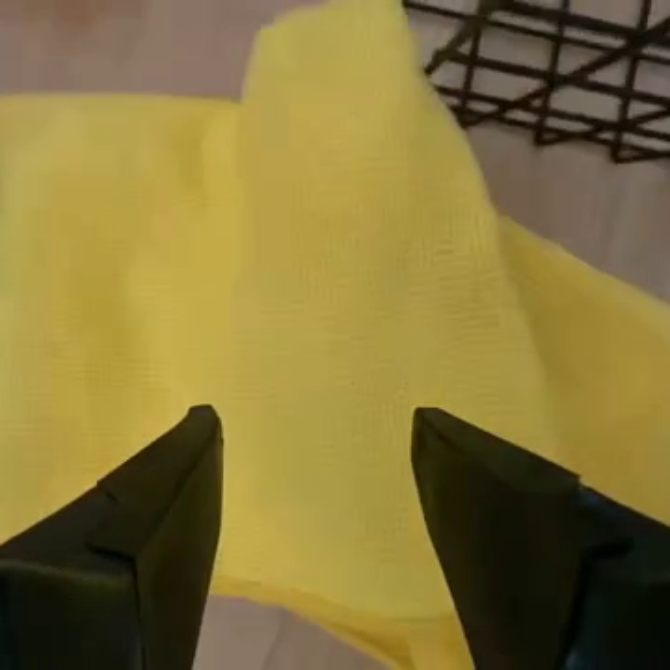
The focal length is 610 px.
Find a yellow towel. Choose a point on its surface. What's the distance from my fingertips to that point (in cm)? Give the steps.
Where the fingertips would meet: at (321, 446), depth ≈ 11.0 cm
Yellow towel: at (250, 257), depth ≈ 14.7 cm
Forward = object depth − fingertip depth = 14.7 − 11.0 = 3.7 cm
Right of the fingertips ≈ -1.4 cm
Down from the fingertips ≈ -3.9 cm
Total distance = √(forward² + right² + down²) = √(3.7² + (-1.4)² + (-3.9)²) = 5.6 cm
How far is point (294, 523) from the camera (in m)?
0.151
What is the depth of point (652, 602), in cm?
5.0
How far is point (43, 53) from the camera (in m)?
0.183
